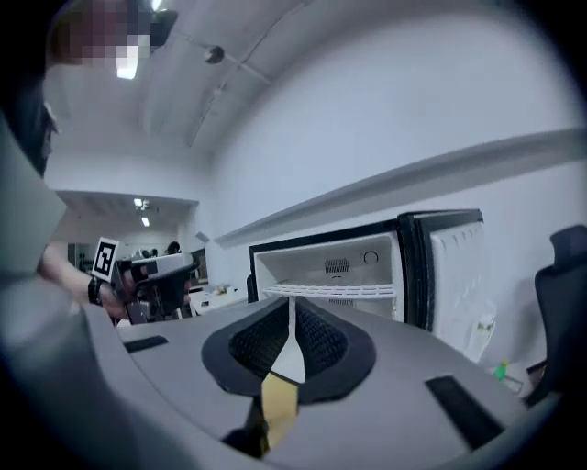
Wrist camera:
[request] Which one is deeper in the image, the surface at (176, 174) or the surface at (233, 182)?
[reply] surface at (176, 174)
[request] The surface at (263, 223) from the surface at (230, 264), distance? Measure in m. Leave out the unit.
[reply] 0.88
[request] What's the range from the camera to the surface at (230, 264)? Measure in m. Leave out the unit.
[reply] 1.73
[request] Can you tell me whether the surface at (298, 111) or the surface at (263, 223) is closer to the camera?
[reply] surface at (298, 111)
[request] distance camera the surface at (315, 158)
Measure in m. Leave out the unit.
[reply] 0.80
[request] How far away does the surface at (375, 251) sit from the point where this was shot? Measure in m. Leave out the unit.
[reply] 0.40
